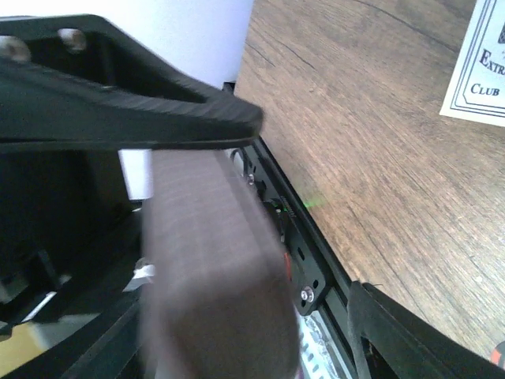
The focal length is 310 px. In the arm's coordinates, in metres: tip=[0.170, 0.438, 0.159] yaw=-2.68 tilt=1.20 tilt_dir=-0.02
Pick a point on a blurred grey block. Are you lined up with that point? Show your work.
Blurred grey block: at (214, 261)
Spot straight below the gripper: right of the picture
Error right in the picture ≈ 0.044 m (measured in the arm's xy plane; from this camera angle, the point appears left of the landing spot)
Error up in the picture ≈ 0.024 m
Picture right, in the arm's axes = (cos(yaw), sin(yaw)) = (cos(-2.68), sin(-2.68)) = (-0.895, -0.445)
Picture up, in the arm's axes = (-sin(yaw), cos(yaw)) = (0.445, -0.895)
Move = error right × picture right + error up × picture up = 0.044 × (-0.895, -0.445) + 0.024 × (0.445, -0.895) = (-0.029, -0.041) m
Target = tip + move = (0.170, 0.438) + (-0.029, -0.041) = (0.141, 0.397) m
Distance to move = √((-0.029)² + (-0.041)²) = 0.050 m
Lined up (within 0.02 m)? 0.050 ≥ 0.02, so no
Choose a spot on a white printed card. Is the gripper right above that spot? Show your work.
White printed card: at (483, 66)
Spot straight below the gripper: right of the picture
Error right in the picture ≈ -0.004 m
Error up in the picture ≈ 0.093 m
Picture right, in the arm's axes = (cos(yaw), sin(yaw)) = (cos(-2.68), sin(-2.68)) = (-0.895, -0.445)
Picture up, in the arm's axes = (-sin(yaw), cos(yaw)) = (0.445, -0.895)
Move = error right × picture right + error up × picture up = -0.004 × (-0.895, -0.445) + 0.093 × (0.445, -0.895) = (0.045, -0.081) m
Target = tip + move = (0.170, 0.438) + (0.045, -0.081) = (0.215, 0.357) m
Distance to move = √(0.045² + (-0.081)²) = 0.093 m
Lined up (within 0.02 m)? 0.093 ≥ 0.02, so no
